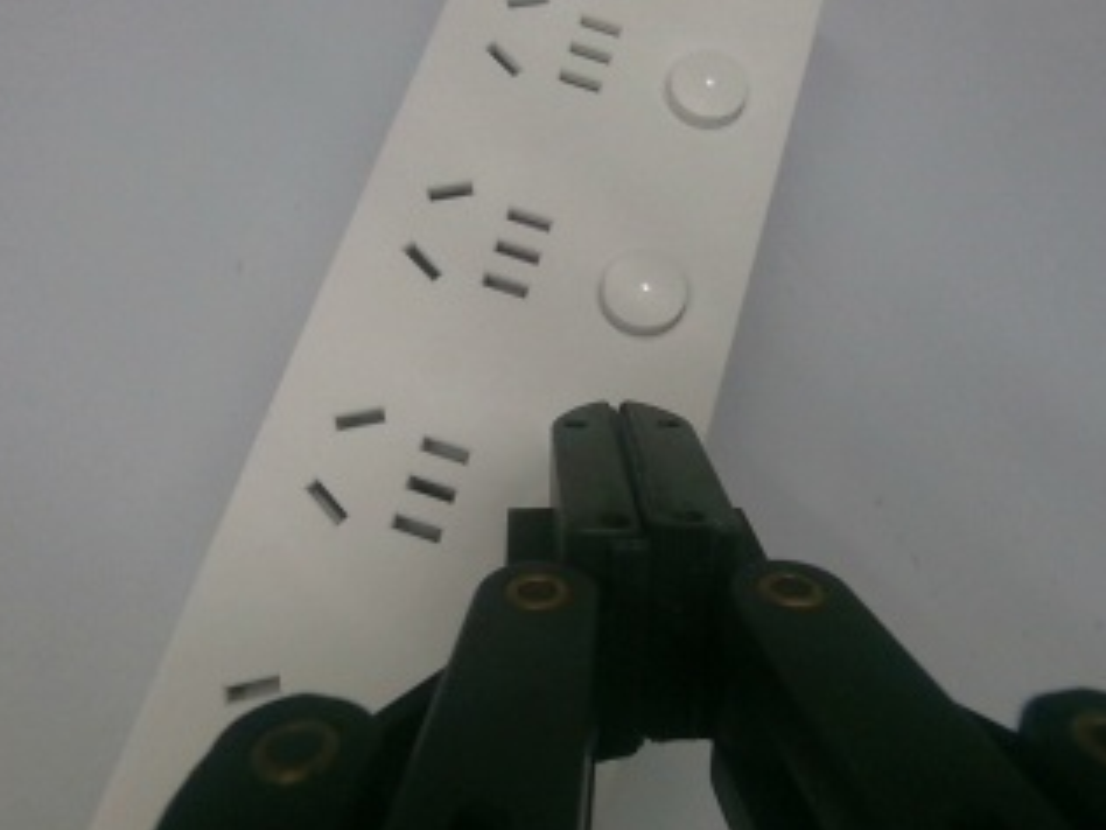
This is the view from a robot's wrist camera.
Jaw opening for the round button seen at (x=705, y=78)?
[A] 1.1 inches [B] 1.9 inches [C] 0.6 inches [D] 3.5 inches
C
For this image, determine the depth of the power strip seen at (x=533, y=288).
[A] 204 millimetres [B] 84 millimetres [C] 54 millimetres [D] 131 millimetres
D
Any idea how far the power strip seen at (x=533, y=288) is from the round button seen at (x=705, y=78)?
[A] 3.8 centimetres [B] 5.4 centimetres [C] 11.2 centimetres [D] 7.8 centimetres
B
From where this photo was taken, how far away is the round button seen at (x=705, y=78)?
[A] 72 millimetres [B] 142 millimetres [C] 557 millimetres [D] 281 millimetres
B
